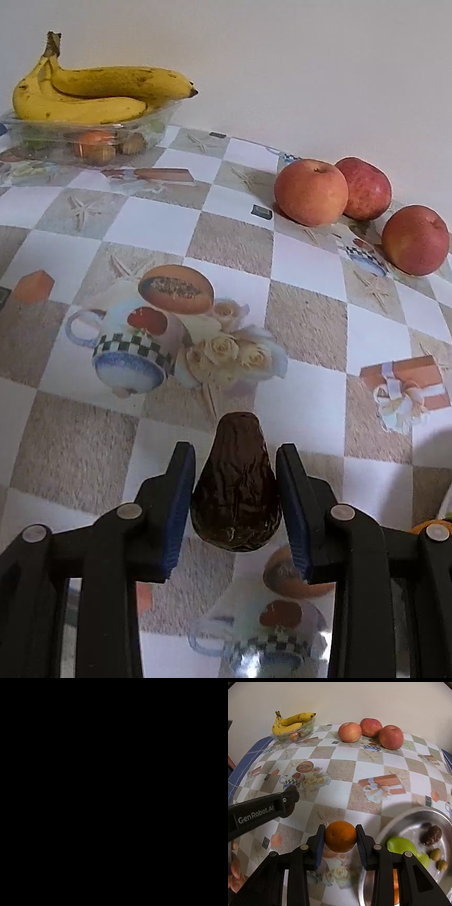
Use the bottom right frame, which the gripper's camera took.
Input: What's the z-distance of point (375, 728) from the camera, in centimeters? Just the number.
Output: 28.1
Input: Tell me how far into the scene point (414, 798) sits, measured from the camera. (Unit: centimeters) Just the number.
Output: 18.6
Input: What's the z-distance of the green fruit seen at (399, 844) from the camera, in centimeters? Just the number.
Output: 12.5
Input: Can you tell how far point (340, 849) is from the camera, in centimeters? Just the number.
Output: 9.7
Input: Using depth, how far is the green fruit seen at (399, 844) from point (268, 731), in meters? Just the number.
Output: 0.789
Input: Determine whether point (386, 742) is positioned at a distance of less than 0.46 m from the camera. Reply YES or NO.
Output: YES
